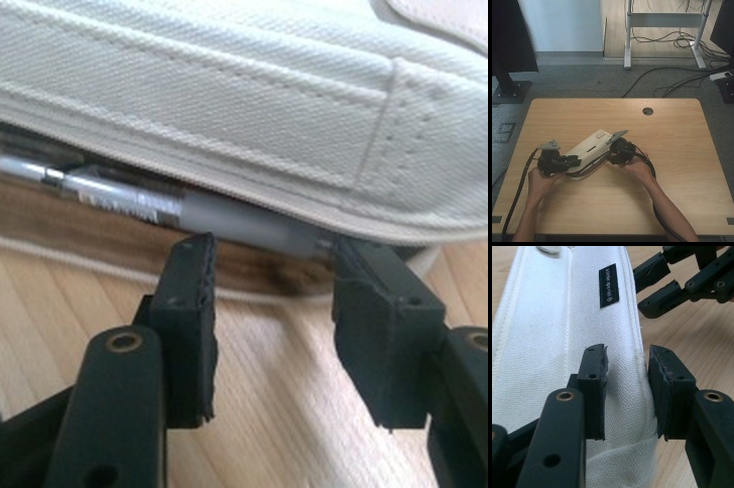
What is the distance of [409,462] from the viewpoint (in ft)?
0.398

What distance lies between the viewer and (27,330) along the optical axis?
0.421 ft

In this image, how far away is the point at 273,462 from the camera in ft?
0.392

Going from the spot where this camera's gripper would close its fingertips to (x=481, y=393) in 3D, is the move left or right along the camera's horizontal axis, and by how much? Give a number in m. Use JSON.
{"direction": "right", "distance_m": 0.023}

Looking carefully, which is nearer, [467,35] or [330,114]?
[330,114]

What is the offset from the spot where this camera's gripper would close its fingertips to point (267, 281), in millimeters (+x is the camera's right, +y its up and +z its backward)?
(0, -5, -23)

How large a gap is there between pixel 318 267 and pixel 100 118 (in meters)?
0.074

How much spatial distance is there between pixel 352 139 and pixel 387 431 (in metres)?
0.082

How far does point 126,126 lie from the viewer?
105 millimetres

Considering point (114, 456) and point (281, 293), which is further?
point (281, 293)

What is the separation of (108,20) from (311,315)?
3.74 inches

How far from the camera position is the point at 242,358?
12.9cm

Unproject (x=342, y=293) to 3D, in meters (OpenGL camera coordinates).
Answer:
(0.020, -0.010, -0.091)

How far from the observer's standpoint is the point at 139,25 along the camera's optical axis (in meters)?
0.094

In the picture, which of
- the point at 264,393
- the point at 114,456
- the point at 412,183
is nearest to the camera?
the point at 114,456

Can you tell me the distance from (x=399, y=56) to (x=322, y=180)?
3.0 cm

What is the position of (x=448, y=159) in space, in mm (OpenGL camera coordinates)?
(46, 19, -99)

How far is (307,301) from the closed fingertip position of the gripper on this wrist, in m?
0.029

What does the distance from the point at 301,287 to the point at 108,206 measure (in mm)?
63

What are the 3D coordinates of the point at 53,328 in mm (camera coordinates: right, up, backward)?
(-56, -25, -129)

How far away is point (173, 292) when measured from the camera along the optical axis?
2.97 inches

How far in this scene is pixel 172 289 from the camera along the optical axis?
7.7 centimetres

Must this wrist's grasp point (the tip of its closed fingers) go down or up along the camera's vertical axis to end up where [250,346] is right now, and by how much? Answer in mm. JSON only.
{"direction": "down", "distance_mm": 24}

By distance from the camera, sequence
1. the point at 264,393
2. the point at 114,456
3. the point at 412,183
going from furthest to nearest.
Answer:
the point at 264,393 > the point at 412,183 > the point at 114,456

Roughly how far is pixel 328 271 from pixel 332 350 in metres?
0.024

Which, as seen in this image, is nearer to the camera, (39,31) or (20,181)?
(39,31)

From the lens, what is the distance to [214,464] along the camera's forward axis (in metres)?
0.118
